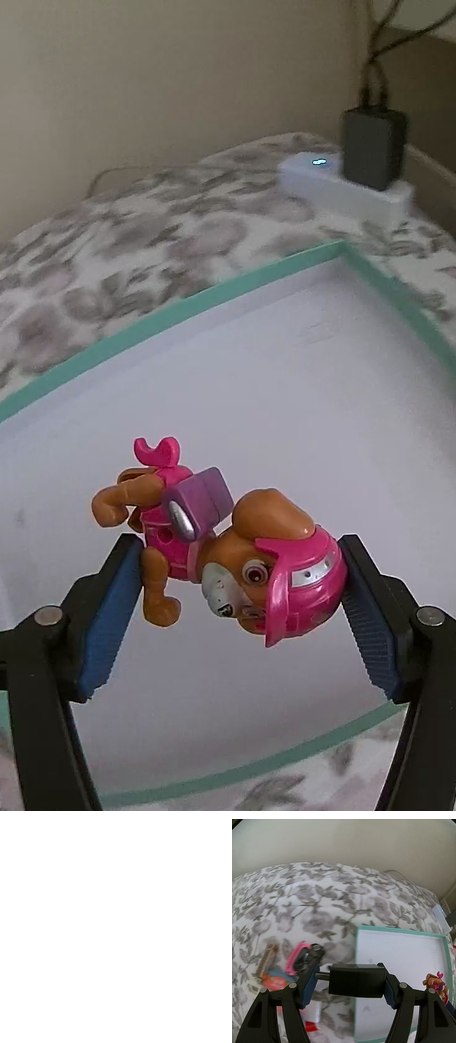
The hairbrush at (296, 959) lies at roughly 152 millimeters from the camera.
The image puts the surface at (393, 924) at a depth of 250 millimeters.
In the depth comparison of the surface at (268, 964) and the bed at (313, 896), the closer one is the surface at (268, 964).
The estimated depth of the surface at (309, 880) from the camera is 300 millimeters.
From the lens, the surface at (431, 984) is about 114 millimeters away.
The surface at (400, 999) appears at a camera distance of 57 millimeters.
